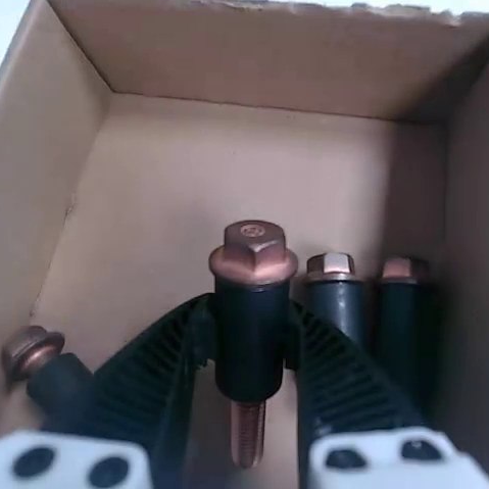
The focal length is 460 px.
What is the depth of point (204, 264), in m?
0.176
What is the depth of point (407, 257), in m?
0.161
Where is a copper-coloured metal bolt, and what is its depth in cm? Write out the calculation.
Location: (31, 346)
Edges: (3, 369), (51, 332)
Size in the image = sqrt((51 - 3)^2 + (369 - 332)^2) = 61 px
True size: about 2.2 cm
Depth = focal length * true size / size in the image = 460 * 2.2 / 61 = 16.6 cm
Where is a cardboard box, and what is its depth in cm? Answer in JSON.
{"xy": [142, 126], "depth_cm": 20.6}
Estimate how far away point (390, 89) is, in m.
0.177
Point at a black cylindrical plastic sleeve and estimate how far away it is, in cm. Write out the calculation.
Location: (251, 314)
Edges: (217, 339), (284, 342)
Size in the image = sqrt((284 - 217)^2 + (342 - 339)^2) = 67 px
True size: about 1.8 cm
Depth = focal length * true size / size in the image = 460 * 1.8 / 67 = 12.4 cm
